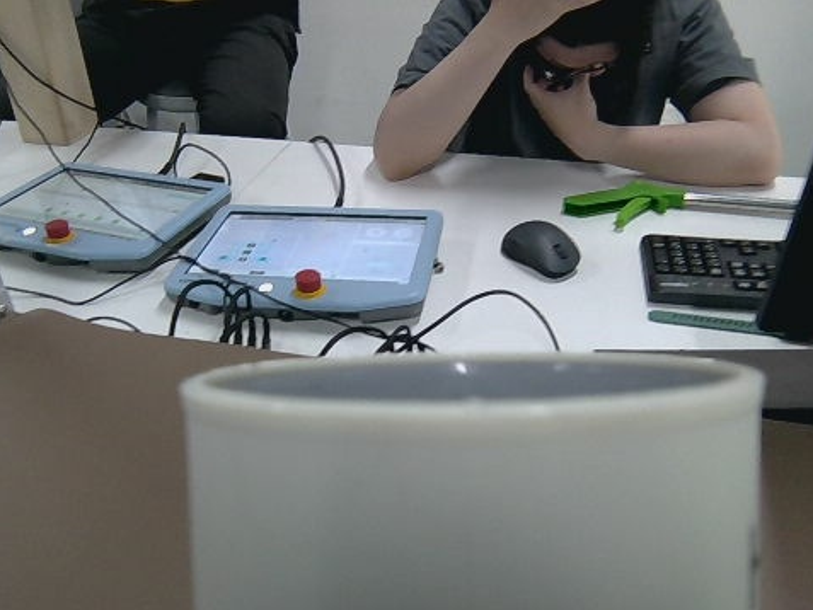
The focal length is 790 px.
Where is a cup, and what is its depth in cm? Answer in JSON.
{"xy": [490, 542], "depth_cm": 10.6}
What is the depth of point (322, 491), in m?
0.109
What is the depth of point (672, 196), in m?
1.054
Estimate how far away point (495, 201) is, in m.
1.102
